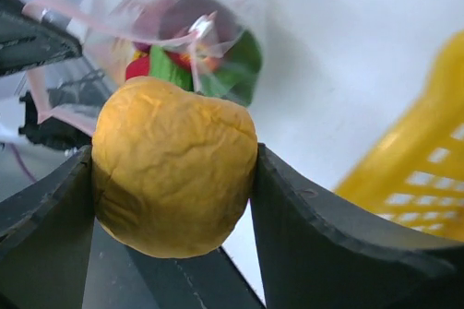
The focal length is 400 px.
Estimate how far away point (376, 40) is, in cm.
41.4
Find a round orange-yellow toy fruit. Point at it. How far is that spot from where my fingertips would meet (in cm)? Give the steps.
Where the fingertips would meet: pixel (170, 148), depth ≈ 14.9 cm
Round orange-yellow toy fruit: pixel (172, 165), depth ≈ 11.6 cm
Forward = object depth − fingertip depth = 11.6 − 14.9 = -3.3 cm
Right of the fingertips ≈ 0.1 cm
Down from the fingertips ≈ 0.1 cm
Distance = √(forward² + right² + down²) = √((-3.3)² + 0.1² + 0.1²) = 3.3 cm
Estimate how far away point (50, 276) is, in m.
0.085
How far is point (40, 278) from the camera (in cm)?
7.9
